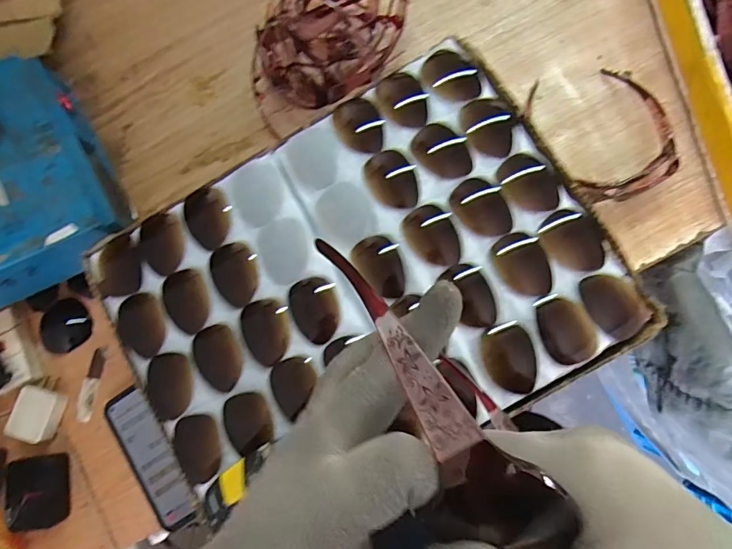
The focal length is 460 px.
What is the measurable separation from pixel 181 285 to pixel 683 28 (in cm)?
58.8

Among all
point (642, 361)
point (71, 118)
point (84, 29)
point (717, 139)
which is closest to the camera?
point (717, 139)

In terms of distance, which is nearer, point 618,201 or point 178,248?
point 178,248

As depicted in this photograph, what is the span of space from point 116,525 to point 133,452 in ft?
0.279

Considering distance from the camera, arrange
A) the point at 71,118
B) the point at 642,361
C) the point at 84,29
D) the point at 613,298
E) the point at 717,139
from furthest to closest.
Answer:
the point at 642,361 > the point at 84,29 > the point at 71,118 > the point at 717,139 > the point at 613,298

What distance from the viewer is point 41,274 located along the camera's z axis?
0.486 metres

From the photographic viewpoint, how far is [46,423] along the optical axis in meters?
0.521

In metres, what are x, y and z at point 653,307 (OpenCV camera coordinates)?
(0.246, 0.028, 0.391)

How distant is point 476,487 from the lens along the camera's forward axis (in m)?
0.178

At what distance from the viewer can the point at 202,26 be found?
62.9 cm

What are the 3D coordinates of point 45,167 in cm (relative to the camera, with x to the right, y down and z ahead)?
(-33.8, -11.3, 48.1)

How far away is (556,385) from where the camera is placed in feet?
1.274

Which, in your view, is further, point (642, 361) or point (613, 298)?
point (642, 361)

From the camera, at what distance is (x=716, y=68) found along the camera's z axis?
463 millimetres

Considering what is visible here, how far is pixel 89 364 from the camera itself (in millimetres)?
552

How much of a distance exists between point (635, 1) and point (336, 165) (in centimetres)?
42.6

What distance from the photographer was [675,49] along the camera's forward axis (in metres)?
0.507

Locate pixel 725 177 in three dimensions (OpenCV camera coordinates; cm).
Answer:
(36.9, -10.0, 46.9)

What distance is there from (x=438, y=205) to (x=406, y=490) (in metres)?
0.303

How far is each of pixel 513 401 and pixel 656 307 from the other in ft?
0.482

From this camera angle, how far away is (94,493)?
1.723ft

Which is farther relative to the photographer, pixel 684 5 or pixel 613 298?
pixel 684 5

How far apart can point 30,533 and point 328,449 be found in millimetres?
545
